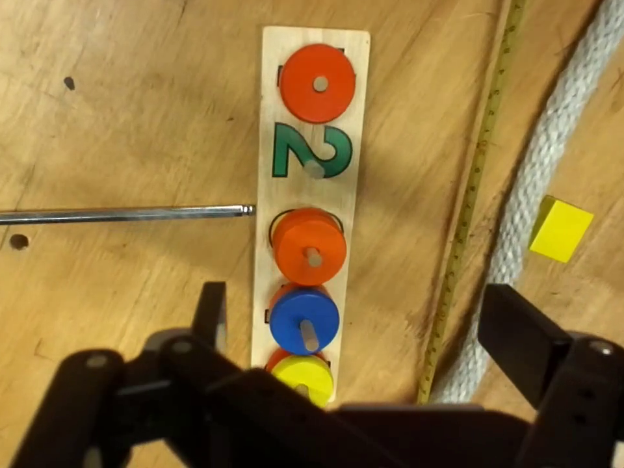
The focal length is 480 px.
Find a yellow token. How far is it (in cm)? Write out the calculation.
Pixel: (315, 377)
Endpoints: (283, 357), (333, 391)
Size in pixels = sqrt((333 - 283)^2 + (391 - 357)^2) = 60 px
True size: about 3.7 cm
Distance from the camera = focal length * true size / size in pixels = 480 * 3.7 / 60 = 29.6 cm
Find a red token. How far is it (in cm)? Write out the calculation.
Pixel: (318, 100)
Endpoints: (317, 43), (317, 123)
Size in pixels = 123 - 43 = 80 px
True size: about 3.7 cm
Distance from the camera = focal length * true size / size in pixels = 480 * 3.7 / 80 = 22.2 cm
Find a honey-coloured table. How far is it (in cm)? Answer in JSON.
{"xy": [140, 149], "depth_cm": 24.9}
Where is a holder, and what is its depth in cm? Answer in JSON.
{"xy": [342, 195], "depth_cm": 25.6}
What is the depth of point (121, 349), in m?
0.28
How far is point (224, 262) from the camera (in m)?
0.27
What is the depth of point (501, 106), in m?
0.26
